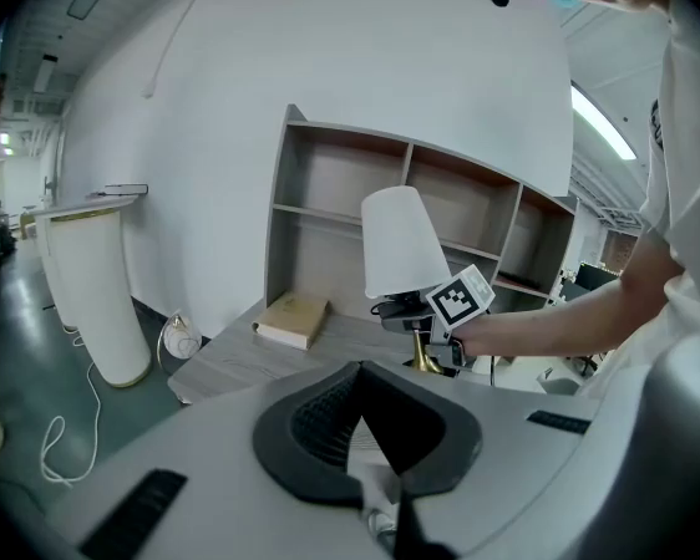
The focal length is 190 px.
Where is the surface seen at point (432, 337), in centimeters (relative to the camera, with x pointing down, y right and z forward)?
(9.5, 13.3, 28.2)

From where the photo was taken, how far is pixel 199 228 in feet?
2.084

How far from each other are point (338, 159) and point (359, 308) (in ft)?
1.635

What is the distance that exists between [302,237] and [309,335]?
0.322 metres

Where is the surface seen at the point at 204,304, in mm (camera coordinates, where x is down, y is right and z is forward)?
(117, -680, 757)

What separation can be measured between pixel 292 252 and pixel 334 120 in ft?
1.481

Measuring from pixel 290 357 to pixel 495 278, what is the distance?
23.07 inches

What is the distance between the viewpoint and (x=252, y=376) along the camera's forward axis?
364 millimetres

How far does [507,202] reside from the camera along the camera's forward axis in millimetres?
406

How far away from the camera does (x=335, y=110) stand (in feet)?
1.499

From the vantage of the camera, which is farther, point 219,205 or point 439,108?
point 219,205

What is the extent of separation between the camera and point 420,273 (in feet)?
0.941

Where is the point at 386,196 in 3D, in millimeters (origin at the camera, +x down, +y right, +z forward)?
(-148, 64, 308)

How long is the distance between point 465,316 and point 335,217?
359mm

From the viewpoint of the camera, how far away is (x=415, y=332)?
1.043ft

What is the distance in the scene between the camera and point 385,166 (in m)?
0.500

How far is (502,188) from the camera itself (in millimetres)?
427

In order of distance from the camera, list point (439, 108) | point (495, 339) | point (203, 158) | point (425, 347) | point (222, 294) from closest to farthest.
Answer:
point (495, 339), point (425, 347), point (439, 108), point (203, 158), point (222, 294)

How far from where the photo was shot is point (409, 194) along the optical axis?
301 millimetres

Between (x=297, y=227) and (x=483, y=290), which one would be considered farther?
(x=297, y=227)

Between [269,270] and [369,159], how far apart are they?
0.444 meters

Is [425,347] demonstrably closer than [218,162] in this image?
Yes

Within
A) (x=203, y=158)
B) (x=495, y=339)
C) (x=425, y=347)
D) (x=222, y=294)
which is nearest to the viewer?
(x=495, y=339)
